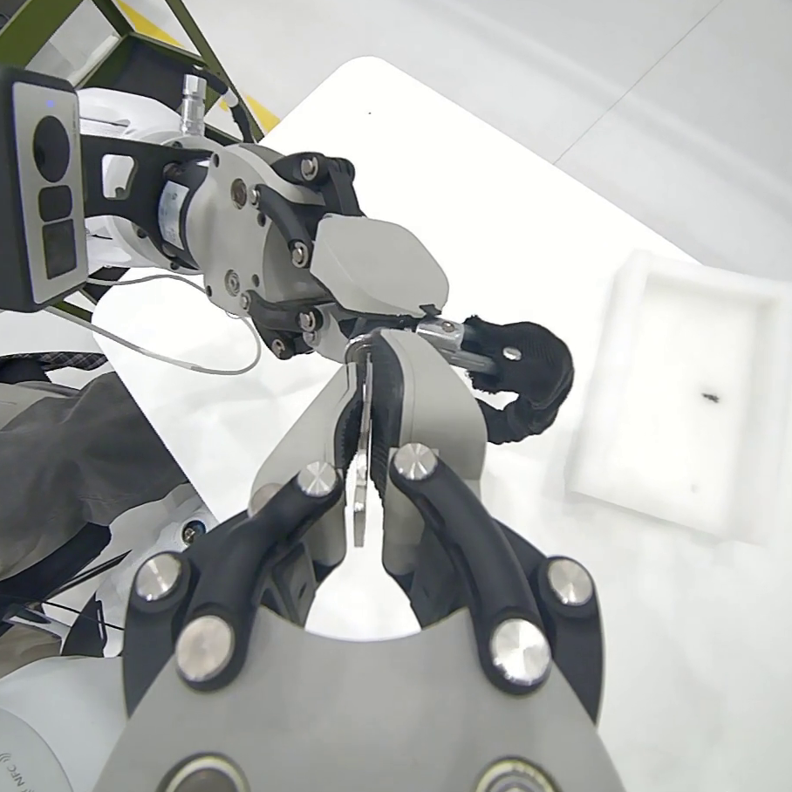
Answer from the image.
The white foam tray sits 0.40 m from the camera.
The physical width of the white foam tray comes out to 0.17 m.
